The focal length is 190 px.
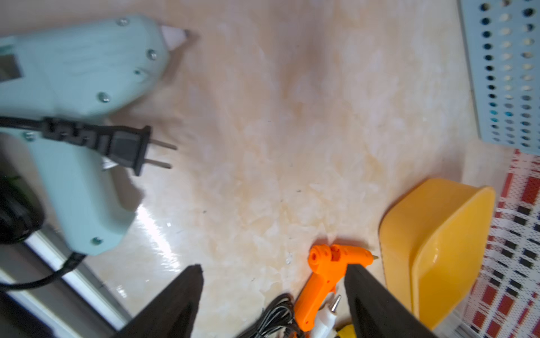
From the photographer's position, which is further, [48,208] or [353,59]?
[353,59]

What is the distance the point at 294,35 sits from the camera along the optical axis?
6.12 inches

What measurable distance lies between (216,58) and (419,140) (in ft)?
0.907

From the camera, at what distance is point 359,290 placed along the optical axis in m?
0.081

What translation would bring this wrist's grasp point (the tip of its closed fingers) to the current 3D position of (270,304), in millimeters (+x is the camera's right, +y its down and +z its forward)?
(-2, 113, 146)

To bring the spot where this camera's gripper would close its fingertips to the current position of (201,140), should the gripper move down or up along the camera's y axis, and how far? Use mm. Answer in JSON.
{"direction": "up", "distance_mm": 70}

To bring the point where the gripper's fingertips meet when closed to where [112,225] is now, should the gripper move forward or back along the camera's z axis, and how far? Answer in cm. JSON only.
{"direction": "forward", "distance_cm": 2.3}

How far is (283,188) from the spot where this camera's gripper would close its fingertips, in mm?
106

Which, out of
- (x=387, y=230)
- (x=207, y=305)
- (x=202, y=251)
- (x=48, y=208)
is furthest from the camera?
(x=387, y=230)

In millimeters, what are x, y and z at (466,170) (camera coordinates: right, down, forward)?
(351, 6, 341)

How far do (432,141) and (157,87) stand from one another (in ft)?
1.130

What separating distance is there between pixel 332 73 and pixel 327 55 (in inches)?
0.60

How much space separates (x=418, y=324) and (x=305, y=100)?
0.517 feet

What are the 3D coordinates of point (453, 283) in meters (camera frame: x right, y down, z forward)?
(0.339, 0.204, 0.352)

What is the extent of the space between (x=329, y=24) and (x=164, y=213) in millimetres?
206

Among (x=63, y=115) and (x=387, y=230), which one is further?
(x=387, y=230)

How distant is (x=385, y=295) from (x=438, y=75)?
0.923 feet

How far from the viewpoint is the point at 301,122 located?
182mm

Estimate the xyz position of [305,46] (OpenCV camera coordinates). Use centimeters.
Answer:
(2.8, -9.6, 16.2)

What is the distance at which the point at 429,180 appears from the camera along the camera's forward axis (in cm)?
29.0

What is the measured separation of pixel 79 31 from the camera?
9.3 cm

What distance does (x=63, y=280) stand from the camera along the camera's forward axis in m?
0.144

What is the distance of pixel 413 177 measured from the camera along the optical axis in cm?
28.2

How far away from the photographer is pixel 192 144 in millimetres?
149

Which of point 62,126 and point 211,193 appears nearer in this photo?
point 62,126

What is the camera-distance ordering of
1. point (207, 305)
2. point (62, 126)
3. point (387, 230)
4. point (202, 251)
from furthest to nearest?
1. point (387, 230)
2. point (207, 305)
3. point (202, 251)
4. point (62, 126)

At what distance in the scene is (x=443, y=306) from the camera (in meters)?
0.338
